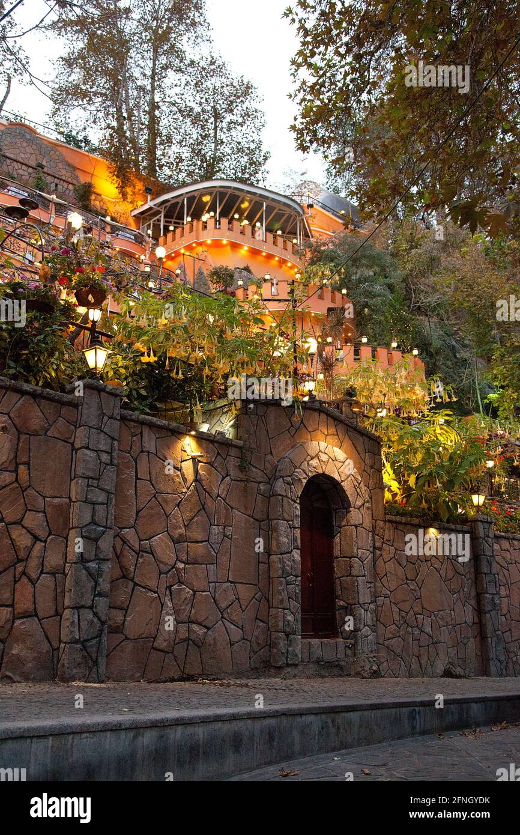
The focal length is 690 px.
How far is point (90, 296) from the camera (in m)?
8.406
